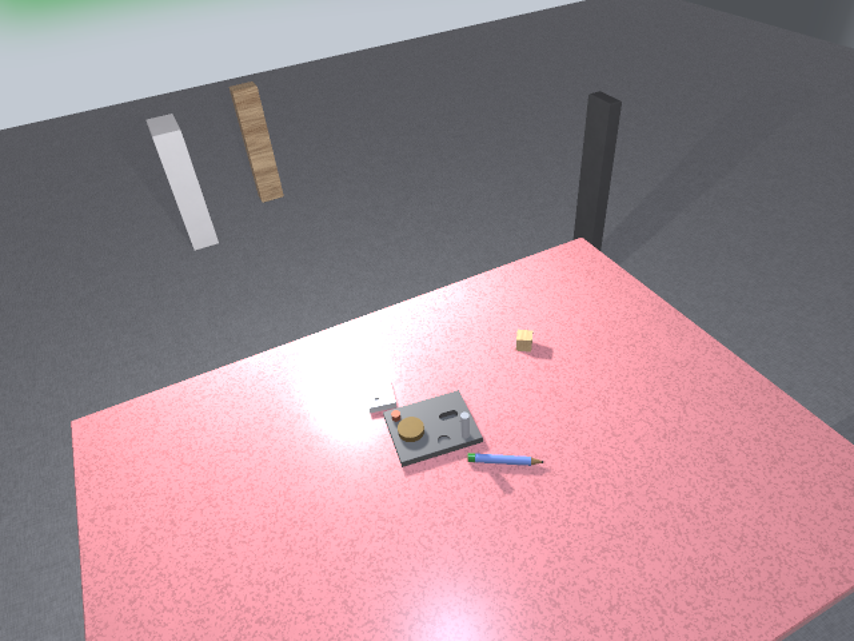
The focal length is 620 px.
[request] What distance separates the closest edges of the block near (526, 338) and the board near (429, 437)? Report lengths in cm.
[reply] 15.7 centimetres.
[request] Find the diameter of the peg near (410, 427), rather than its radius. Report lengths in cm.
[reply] 4.5 centimetres.
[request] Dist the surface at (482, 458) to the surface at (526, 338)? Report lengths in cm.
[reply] 28.0 centimetres.
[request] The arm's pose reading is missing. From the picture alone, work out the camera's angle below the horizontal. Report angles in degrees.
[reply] 41 degrees.
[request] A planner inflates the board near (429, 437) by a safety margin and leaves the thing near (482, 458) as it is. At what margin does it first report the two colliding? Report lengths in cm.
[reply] 1.9 centimetres.
